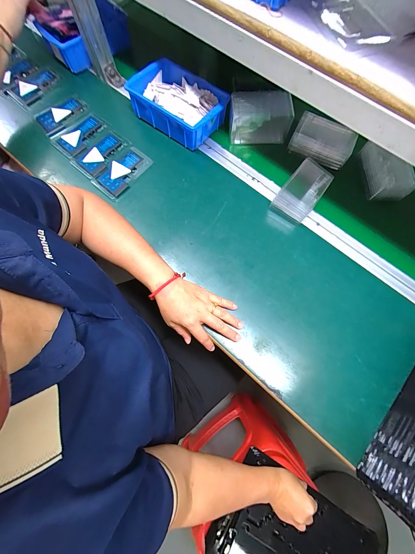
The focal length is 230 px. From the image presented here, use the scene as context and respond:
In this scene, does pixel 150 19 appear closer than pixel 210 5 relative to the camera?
No

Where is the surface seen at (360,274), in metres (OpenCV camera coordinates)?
(0.297, -0.005, 0.451)

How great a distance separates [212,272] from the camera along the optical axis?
0.45 m

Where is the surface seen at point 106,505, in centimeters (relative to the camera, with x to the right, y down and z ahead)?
(-7.2, 16.3, 16.6)

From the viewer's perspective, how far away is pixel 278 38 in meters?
0.30

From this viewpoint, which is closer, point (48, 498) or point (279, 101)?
point (48, 498)

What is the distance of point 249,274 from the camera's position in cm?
44.5

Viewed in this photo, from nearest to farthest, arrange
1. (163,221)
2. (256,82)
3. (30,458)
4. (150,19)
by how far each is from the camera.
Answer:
1. (30,458)
2. (163,221)
3. (256,82)
4. (150,19)

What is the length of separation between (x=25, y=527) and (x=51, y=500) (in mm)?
14

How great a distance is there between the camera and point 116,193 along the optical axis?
19.44 inches

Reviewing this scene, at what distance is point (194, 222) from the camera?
472mm

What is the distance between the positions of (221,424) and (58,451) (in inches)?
33.36

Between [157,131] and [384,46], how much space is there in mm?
425

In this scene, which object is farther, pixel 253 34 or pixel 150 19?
pixel 150 19

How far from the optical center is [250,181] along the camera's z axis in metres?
0.51

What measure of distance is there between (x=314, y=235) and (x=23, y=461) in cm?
50.7

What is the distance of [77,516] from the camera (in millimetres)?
150

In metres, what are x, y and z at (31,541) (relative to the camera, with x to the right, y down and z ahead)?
(-0.099, 0.148, 0.130)

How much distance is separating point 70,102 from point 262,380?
747 millimetres

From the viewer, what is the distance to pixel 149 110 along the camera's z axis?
50.6 centimetres

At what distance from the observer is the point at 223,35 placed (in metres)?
0.35

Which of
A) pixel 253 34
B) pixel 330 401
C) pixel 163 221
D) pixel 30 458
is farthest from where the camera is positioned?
pixel 163 221

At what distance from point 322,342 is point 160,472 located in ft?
1.03
